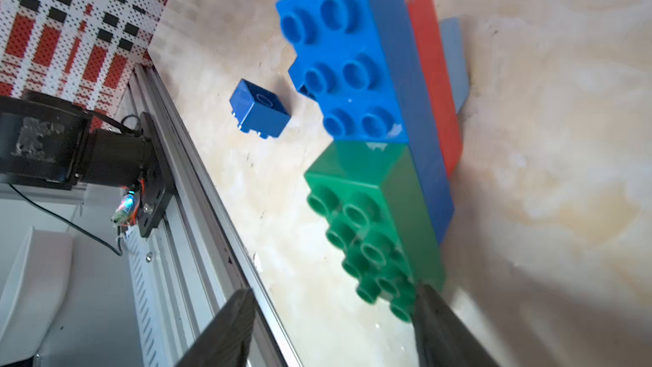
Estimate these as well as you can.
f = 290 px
Drawing a vertical divider line midway between the blue toy brick at <260, 112> and the green brick at <362, 180>, which side of it is the green brick at <362, 180> on, left or right?
right
If I put my fingers on the right side of the green brick at <362, 180>, from the camera's view, are they between the green brick at <362, 180> and the blue toy brick at <260, 112>?
no
Pulled directly away from the camera, would the green brick at <362, 180> lead the way ahead of the blue toy brick at <260, 112>?
no
